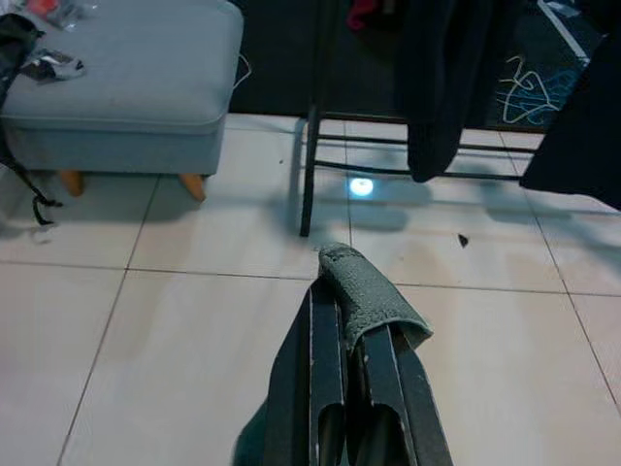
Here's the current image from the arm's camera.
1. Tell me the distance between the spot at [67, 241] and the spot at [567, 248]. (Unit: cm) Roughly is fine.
Approximately 132 cm.
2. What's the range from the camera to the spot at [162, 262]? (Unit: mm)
Approximately 937 mm.
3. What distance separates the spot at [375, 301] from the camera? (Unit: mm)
Approximately 83 mm.
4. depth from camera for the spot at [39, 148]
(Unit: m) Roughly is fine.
Approximately 0.80 m.
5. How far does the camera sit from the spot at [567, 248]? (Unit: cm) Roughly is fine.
Approximately 107 cm.
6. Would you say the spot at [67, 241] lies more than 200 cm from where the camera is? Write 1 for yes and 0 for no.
0
